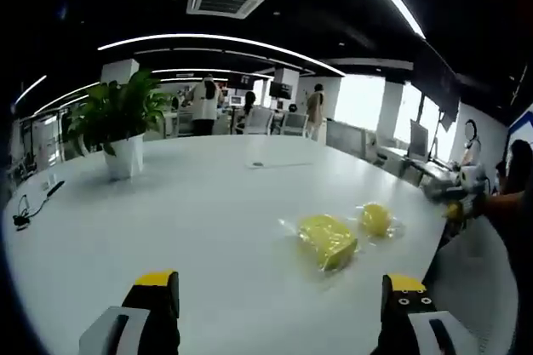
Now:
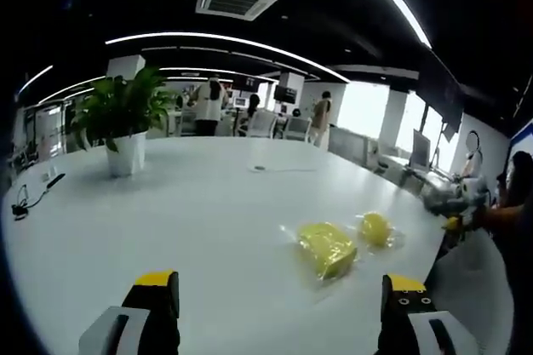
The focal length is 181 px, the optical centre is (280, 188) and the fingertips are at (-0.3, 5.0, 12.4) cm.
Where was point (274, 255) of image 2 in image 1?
[274, 249]
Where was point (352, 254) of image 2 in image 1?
[353, 245]
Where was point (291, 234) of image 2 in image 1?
[291, 227]
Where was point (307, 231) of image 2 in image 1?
[307, 223]
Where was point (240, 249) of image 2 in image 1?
[240, 244]
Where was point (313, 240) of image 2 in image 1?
[313, 232]
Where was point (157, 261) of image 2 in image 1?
[156, 261]
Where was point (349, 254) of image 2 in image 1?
[349, 245]
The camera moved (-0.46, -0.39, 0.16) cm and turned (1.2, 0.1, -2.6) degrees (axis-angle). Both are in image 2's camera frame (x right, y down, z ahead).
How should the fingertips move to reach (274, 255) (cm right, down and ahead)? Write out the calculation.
Match in image 1: (274, 249)
Lens distortion: small
With the camera's turn undone = (274, 249) rotated by (-1.2, -0.1, 2.6) degrees = (271, 253)
Disparity in x = 271 - 274 = -3 px, too small to triangulate
Estimated depth ≈ 28.2 cm
Right of the camera ≈ -1.0 cm
Down from the camera ≈ 11.0 cm
Offset = (right, down, depth) - fingertips = (-1.0, 11.0, 28.2) - (-0.3, 5.0, 12.4) = (-0.7, 6.0, 15.8) cm
Would the fingertips close on that exact spot? no
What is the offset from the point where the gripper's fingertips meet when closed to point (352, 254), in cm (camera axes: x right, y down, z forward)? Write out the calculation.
Match in image 1: (353, 245)
Lens distortion: too large to triangulate
Estimated depth ≈ 26.7 cm
Right of the camera ≈ 12.0 cm
Down from the camera ≈ 11.0 cm
Offset = (right, down, depth) - fingertips = (12.0, 11.0, 26.7) - (-0.3, 5.0, 12.4) = (12.3, 6.0, 14.3) cm
Would the fingertips close on that exact spot? no
